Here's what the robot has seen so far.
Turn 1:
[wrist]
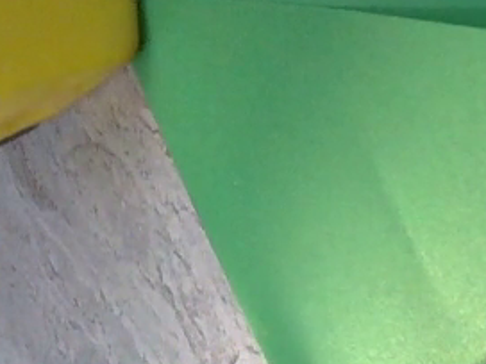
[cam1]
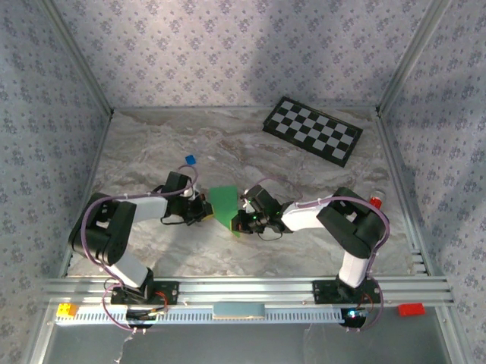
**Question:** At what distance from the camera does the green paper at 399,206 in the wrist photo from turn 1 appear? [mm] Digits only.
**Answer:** 78

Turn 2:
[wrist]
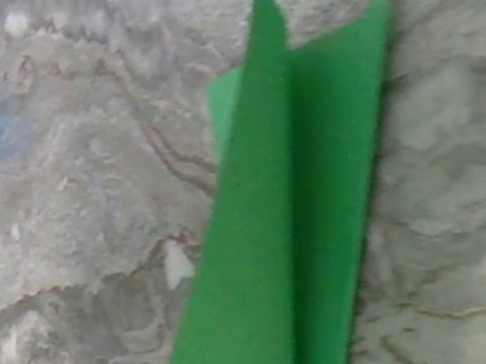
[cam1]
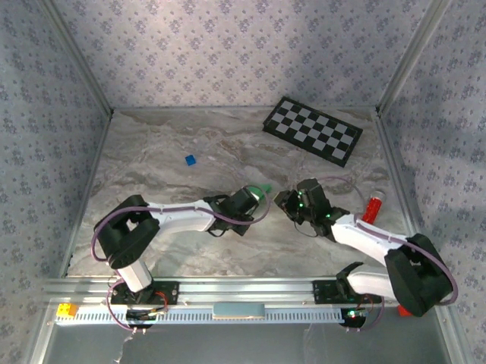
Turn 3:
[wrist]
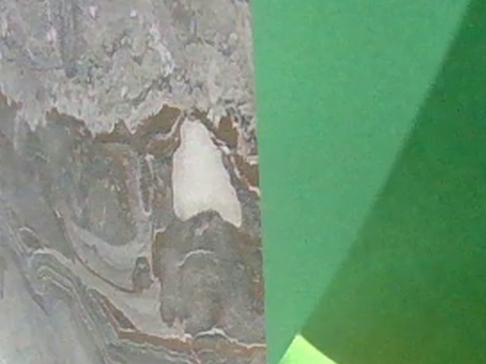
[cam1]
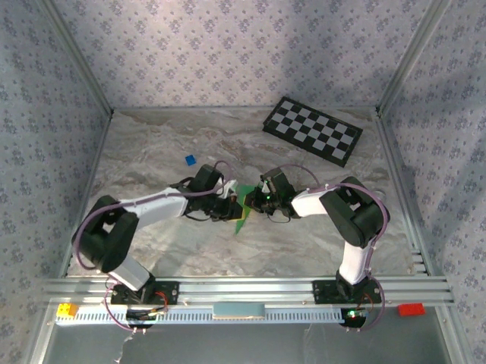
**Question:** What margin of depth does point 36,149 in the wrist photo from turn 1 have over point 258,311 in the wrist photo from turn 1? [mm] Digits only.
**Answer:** 59

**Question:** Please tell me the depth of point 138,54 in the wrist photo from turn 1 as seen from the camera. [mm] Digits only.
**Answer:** 121

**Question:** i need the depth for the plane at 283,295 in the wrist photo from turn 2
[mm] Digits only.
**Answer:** 172

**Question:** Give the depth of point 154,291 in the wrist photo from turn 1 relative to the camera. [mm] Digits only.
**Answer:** 132

